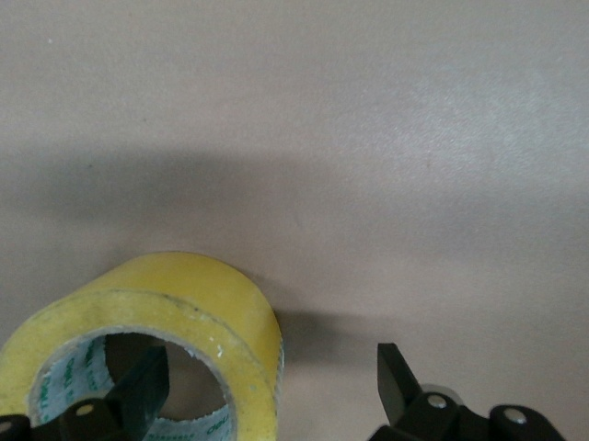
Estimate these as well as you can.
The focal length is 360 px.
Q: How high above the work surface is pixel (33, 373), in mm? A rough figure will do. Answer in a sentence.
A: Relative to the work surface, the height of pixel (33, 373) is 47 mm.
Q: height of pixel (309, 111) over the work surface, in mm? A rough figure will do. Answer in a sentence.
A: Relative to the work surface, the height of pixel (309, 111) is 0 mm.
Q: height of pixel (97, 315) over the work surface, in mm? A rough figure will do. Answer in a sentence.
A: Pixel (97, 315) is 48 mm above the work surface.
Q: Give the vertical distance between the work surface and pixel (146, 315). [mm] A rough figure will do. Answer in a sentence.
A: Relative to the work surface, the height of pixel (146, 315) is 47 mm.
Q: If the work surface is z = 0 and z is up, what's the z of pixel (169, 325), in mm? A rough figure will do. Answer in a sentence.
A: Measured up from the work surface, pixel (169, 325) is at 47 mm.
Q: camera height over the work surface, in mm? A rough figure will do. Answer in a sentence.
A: The lens's height over the work surface is 160 mm.
